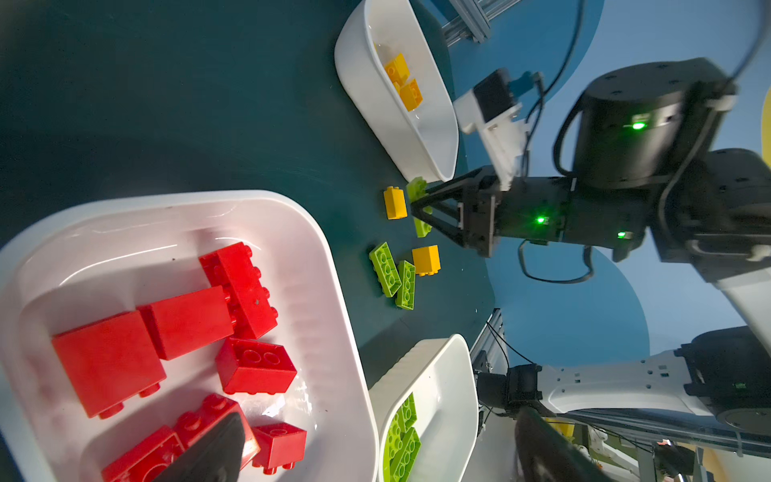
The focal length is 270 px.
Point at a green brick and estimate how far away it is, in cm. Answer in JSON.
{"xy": [381, 258], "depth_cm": 35.5}
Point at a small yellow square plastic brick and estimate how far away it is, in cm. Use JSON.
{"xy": [394, 195], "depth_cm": 38.5}
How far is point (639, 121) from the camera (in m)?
0.171
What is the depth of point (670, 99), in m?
0.162
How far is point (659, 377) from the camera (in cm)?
39.2
